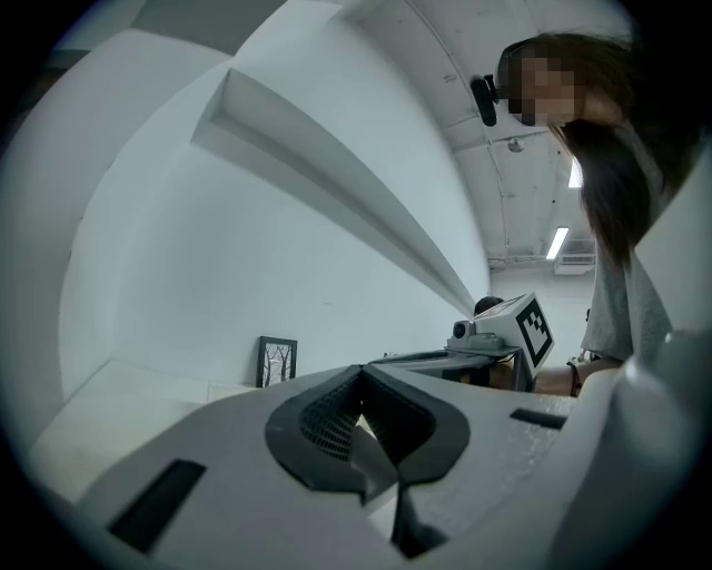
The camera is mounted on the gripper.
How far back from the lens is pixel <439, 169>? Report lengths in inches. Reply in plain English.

Looks like 43.9 inches.

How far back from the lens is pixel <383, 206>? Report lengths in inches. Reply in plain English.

Looks like 27.0 inches.

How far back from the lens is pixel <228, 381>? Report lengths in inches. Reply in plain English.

Looks like 13.7 inches.

